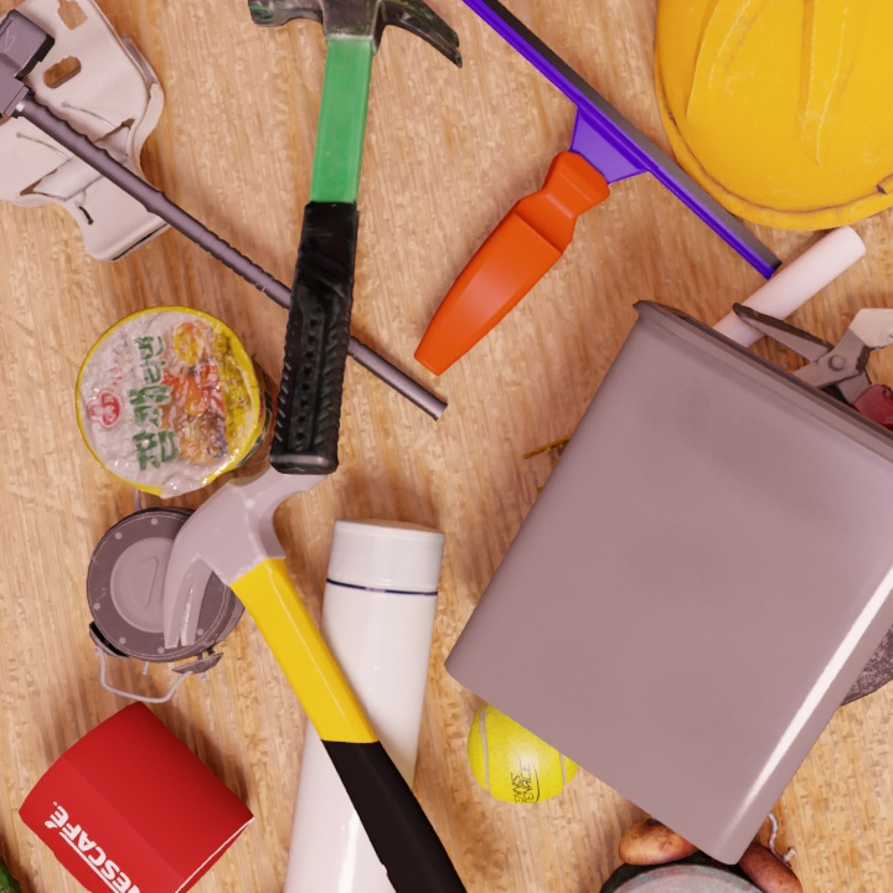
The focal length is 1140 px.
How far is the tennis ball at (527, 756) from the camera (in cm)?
64.9
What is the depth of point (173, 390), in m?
0.596
